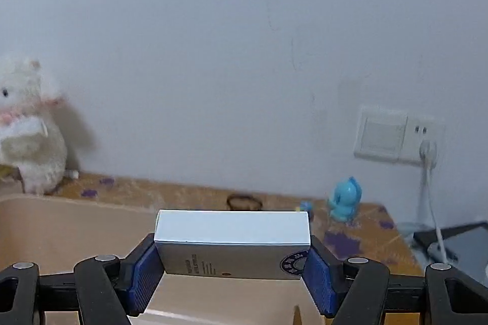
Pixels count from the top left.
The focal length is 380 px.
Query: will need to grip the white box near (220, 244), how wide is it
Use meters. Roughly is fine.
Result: The real-world width of the white box near (220, 244) is close to 0.02 meters.
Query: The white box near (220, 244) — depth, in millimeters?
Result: Looking through the camera, the white box near (220, 244) is about 117 millimeters away.
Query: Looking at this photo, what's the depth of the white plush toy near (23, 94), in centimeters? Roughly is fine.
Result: Relative to the camera, the white plush toy near (23, 94) sits at a depth of 51 centimeters.
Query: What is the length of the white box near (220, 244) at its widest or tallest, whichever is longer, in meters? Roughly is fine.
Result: The estimate for the length of the white box near (220, 244) is 0.05 meters.
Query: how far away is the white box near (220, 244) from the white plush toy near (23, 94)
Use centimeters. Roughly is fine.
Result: The white plush toy near (23, 94) and the white box near (220, 244) sit about 52 centimeters from each other.
